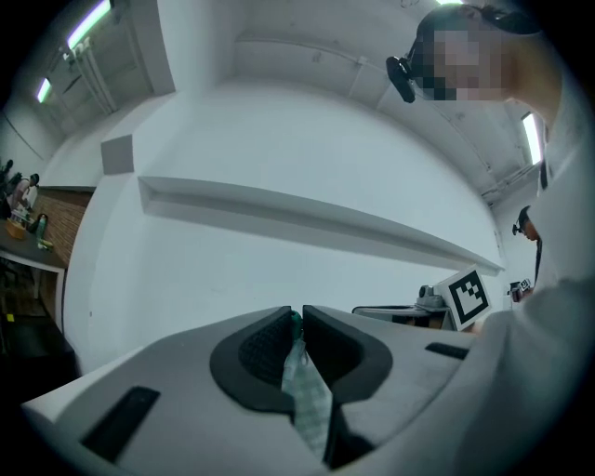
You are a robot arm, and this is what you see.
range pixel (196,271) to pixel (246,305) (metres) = 0.28
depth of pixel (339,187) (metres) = 0.65
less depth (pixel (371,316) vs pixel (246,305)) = pixel (371,316)
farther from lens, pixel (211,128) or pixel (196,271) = pixel (211,128)
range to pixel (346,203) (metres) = 0.62
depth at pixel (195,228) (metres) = 0.61
